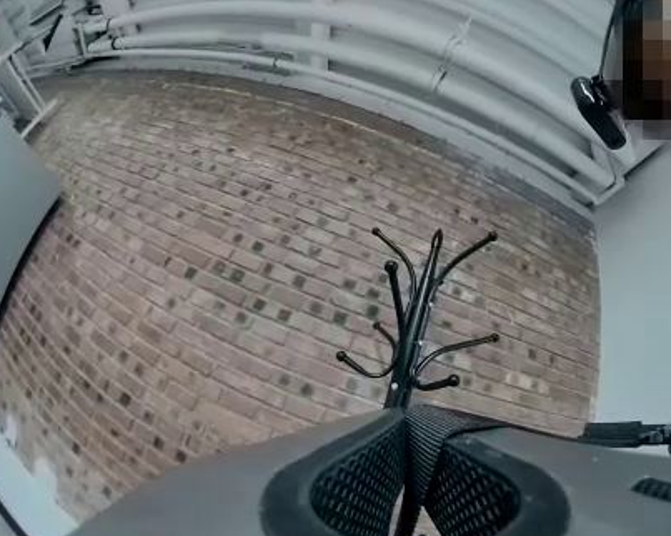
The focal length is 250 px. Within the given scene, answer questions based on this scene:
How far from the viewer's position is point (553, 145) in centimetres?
80.1

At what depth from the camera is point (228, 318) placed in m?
0.78

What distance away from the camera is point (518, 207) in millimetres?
991

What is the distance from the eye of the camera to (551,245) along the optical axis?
0.91 metres

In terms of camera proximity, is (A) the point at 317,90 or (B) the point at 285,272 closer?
(B) the point at 285,272

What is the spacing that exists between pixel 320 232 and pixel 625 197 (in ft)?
5.34

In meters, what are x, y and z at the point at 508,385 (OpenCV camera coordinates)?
(0.577, 0.408, 0.668)

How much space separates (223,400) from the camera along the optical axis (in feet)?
2.24

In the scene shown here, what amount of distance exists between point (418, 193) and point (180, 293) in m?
0.95

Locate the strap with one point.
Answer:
(655, 438)

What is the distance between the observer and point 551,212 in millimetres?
996

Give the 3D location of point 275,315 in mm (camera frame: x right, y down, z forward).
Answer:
(-187, 144, 784)

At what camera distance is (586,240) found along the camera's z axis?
93.1 centimetres

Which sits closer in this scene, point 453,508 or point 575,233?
point 453,508

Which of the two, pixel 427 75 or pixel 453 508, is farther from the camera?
pixel 427 75

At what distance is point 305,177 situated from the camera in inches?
39.68

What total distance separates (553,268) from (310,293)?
1.05m

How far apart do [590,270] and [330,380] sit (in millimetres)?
1337
